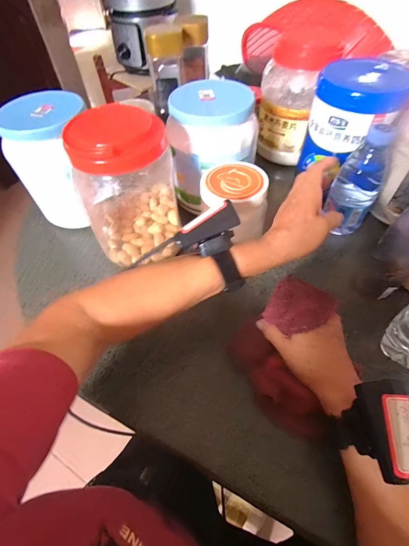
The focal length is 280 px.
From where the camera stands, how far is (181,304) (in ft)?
0.961

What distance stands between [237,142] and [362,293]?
276 mm

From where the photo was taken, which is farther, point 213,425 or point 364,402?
point 213,425

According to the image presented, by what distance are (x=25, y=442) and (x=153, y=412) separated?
0.152 meters

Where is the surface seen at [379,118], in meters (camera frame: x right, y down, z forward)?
(0.239, -0.211, 0.384)

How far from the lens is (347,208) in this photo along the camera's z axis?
417mm

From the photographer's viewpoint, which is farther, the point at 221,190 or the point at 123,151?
the point at 221,190

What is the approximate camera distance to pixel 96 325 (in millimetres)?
251

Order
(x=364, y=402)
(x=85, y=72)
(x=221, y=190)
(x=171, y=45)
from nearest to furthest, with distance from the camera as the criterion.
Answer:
(x=364, y=402) < (x=221, y=190) < (x=171, y=45) < (x=85, y=72)

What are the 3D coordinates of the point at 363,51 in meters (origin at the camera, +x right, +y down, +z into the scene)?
(0.373, -0.518, 0.661)

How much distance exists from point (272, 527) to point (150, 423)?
0.792m

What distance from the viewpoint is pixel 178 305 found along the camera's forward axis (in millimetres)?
291

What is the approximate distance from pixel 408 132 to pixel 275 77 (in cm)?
23.6

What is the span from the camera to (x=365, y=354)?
13.56 inches

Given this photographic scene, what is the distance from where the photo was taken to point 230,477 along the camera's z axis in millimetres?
283

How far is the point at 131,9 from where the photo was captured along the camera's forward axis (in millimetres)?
947

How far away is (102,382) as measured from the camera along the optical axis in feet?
1.101

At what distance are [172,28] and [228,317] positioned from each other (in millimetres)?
493

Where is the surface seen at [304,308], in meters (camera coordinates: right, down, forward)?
(0.108, 0.039, 0.299)

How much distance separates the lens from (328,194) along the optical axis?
0.443 meters

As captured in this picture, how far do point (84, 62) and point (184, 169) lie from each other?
1.951 meters

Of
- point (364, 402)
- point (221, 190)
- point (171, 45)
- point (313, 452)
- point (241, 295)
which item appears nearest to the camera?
point (364, 402)
